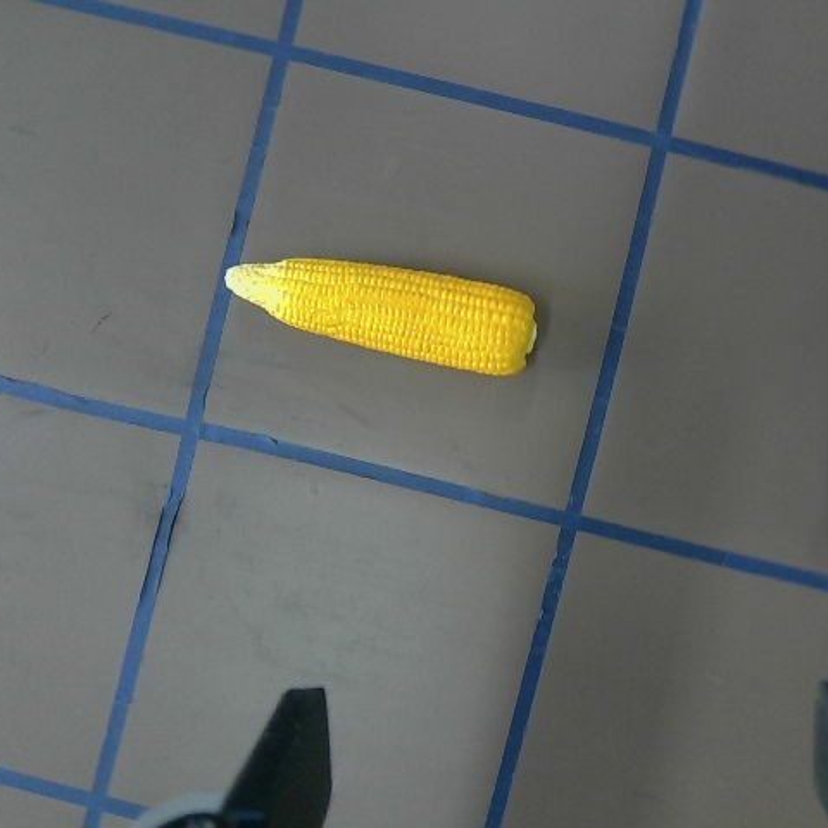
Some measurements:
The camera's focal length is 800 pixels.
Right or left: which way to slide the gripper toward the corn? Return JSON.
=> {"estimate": "left"}
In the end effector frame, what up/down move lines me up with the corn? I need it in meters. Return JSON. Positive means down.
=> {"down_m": -0.084}
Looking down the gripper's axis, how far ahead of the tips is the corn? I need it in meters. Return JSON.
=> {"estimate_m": 0.296}
